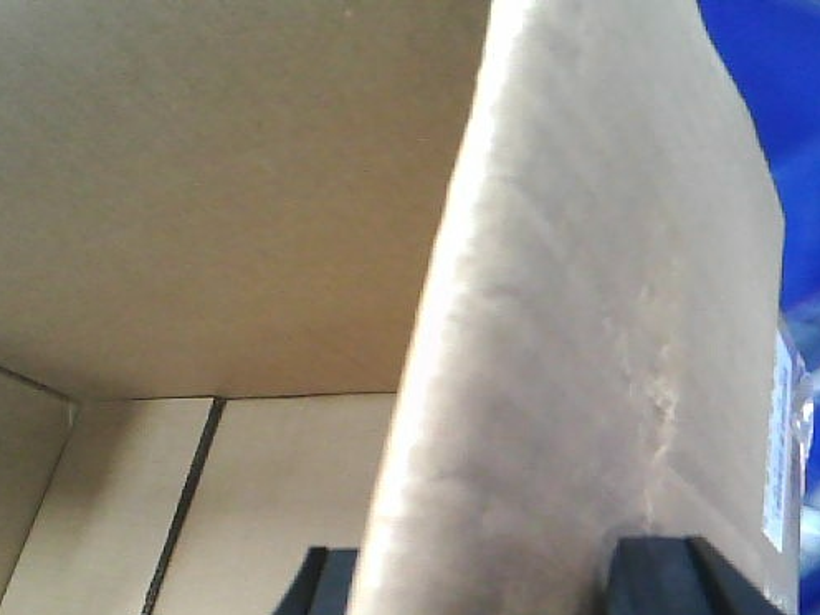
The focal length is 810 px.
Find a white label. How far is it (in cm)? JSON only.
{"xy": [777, 491], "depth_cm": 20.6}
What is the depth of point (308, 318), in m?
0.337
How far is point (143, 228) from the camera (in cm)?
29.8
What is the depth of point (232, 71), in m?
0.211
